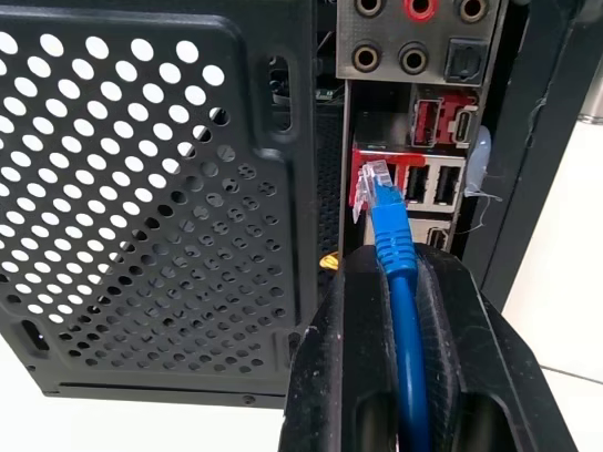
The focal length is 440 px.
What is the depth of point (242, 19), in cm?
10.3
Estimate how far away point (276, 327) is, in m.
0.173
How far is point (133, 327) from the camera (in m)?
0.172
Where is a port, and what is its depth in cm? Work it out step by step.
Location: (449, 174)
Edge pixels: (443, 204), (450, 166)
Size in pixels = sqrt((450 - 443)**2 + (204 - 166)**2) = 39 px
Actual size ~ 1.2 cm
Distance from the camera = focal length * actual size / size in pixels = 440 * 1.2 / 39 = 13.5 cm
